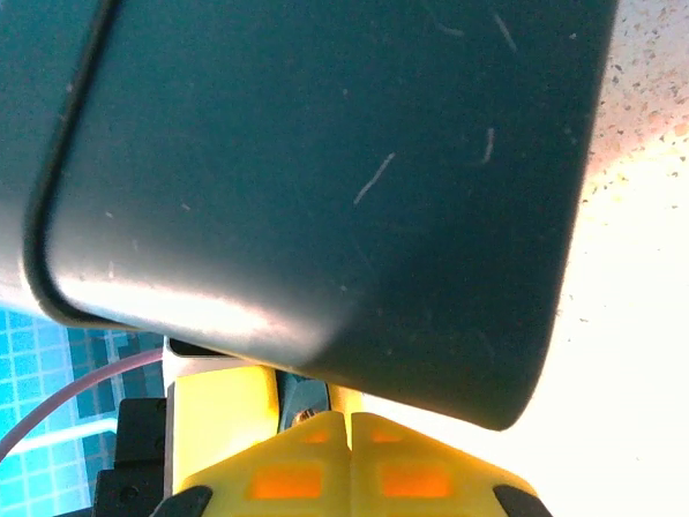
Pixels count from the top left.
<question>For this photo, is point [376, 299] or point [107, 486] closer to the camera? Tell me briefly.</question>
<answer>Point [376, 299] is closest.</answer>
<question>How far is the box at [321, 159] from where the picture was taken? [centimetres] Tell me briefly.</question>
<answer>Approximately 5.5 cm.</answer>
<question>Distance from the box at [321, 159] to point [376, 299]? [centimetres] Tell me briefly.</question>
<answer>Approximately 1.8 cm.</answer>
